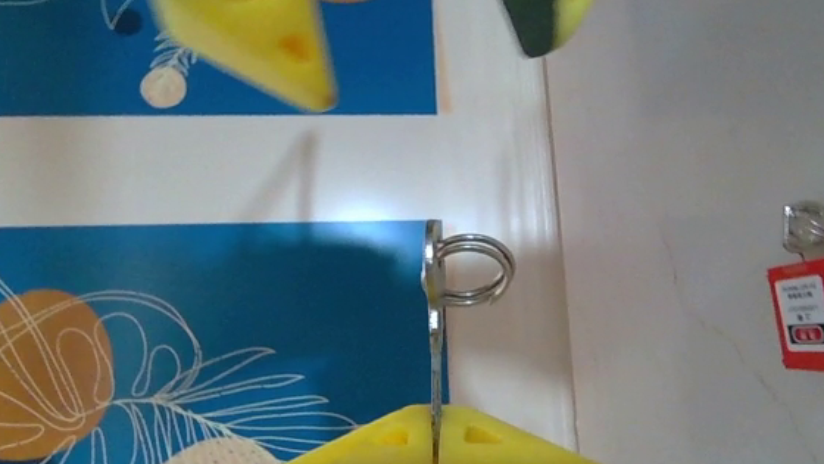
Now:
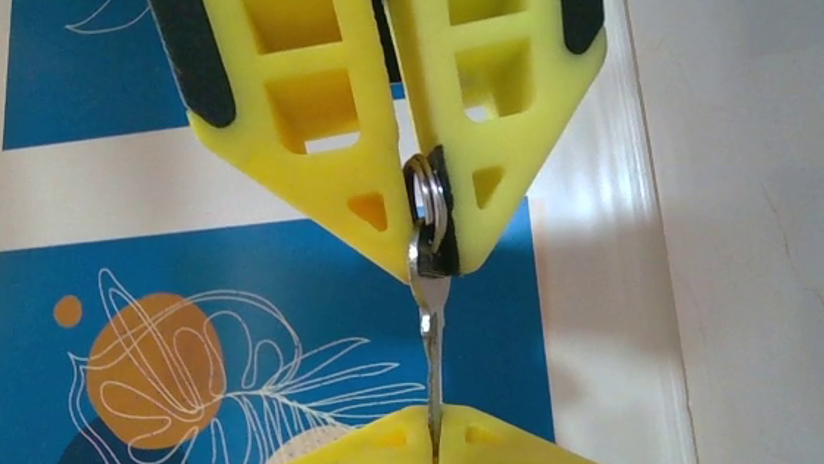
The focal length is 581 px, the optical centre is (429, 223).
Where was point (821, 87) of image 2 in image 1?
[712, 142]
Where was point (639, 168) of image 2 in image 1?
[545, 203]
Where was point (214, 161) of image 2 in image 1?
[122, 155]
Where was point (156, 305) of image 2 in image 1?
[40, 302]
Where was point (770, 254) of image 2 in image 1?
[660, 284]
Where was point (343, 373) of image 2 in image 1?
[244, 383]
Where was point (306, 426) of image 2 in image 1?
[200, 437]
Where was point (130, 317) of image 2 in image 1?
[6, 313]
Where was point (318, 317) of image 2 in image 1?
[222, 324]
